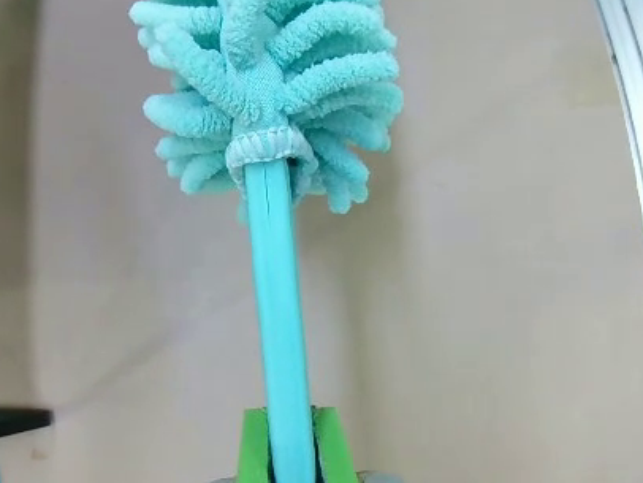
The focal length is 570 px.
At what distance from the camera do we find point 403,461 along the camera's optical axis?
32.0 cm

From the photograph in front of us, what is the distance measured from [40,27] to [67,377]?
0.893 feet

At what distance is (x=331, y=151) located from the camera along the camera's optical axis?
134 millimetres

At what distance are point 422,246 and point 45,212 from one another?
25.5 centimetres

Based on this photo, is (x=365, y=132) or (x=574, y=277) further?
(x=574, y=277)

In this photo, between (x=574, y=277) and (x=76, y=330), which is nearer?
(x=574, y=277)

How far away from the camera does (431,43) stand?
1.174ft

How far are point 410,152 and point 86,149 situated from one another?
21.8cm

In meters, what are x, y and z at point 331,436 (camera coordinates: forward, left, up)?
(0.128, -0.003, -0.045)

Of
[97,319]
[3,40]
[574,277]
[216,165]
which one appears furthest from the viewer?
[3,40]

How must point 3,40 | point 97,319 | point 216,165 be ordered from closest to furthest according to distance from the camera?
point 216,165 → point 97,319 → point 3,40

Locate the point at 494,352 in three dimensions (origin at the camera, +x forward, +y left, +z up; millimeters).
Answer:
(325, -103, -64)

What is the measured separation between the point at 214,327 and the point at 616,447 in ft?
0.861

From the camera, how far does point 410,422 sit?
1.061ft

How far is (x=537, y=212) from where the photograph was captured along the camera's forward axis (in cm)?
33.5

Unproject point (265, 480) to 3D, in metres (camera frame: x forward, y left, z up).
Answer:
(0.113, 0.011, -0.050)

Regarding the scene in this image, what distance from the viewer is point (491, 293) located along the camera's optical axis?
1.084ft

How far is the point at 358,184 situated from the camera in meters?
0.145

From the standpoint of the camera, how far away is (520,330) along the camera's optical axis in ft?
1.067

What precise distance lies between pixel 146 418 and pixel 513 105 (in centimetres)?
30.6

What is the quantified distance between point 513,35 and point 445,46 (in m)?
0.048

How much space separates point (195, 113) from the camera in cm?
12.0
